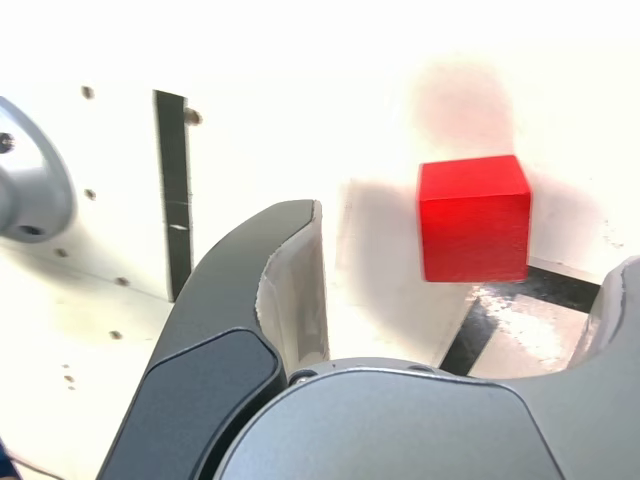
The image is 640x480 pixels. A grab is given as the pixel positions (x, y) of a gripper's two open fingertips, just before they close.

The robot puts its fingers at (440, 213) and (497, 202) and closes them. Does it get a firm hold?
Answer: No

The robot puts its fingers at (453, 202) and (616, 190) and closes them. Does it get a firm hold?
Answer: No

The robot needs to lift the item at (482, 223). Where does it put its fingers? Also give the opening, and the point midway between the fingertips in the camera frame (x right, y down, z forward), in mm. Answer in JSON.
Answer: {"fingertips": [[398, 212], [546, 202]], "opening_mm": 63, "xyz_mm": [69, -15, 178]}

